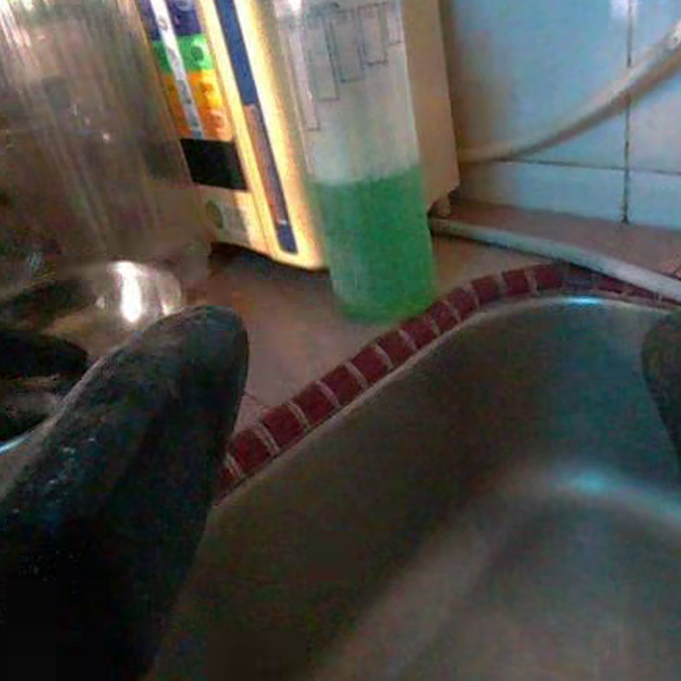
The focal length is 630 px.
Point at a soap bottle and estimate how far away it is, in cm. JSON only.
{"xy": [338, 19], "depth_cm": 28.6}
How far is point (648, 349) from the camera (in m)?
0.099
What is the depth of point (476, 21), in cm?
44.6
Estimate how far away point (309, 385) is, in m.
0.311
